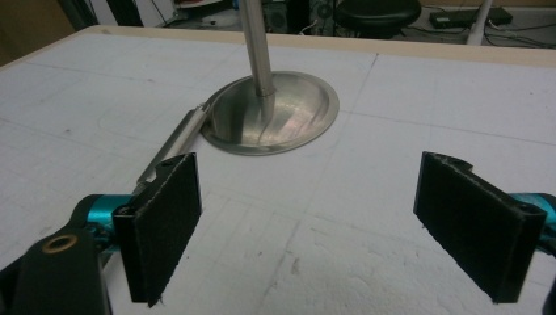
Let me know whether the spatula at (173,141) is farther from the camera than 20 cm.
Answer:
Yes.
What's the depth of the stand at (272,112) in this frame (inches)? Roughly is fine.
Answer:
11
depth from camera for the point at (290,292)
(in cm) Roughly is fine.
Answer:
16
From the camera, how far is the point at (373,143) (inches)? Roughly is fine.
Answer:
10
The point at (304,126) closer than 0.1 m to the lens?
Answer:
No.
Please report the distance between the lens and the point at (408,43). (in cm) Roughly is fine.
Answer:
36
